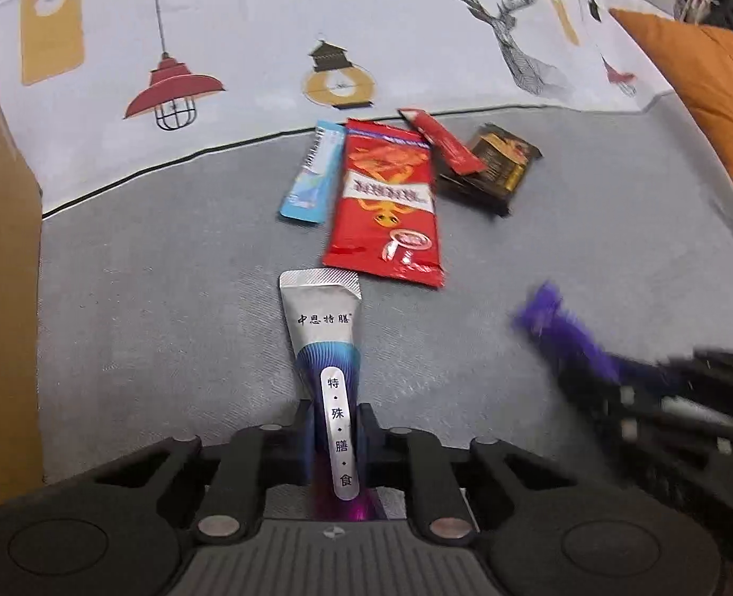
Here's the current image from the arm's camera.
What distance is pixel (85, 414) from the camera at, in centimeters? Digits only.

14.5

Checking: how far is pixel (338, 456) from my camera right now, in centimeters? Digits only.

12.5

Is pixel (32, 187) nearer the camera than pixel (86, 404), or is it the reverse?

pixel (86, 404)

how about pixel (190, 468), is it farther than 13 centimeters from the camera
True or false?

false

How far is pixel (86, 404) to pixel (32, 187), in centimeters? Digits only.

18.1

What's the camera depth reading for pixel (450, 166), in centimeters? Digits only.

25.3

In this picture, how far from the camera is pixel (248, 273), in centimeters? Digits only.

19.8

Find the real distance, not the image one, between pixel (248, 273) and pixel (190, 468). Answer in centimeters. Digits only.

13.2

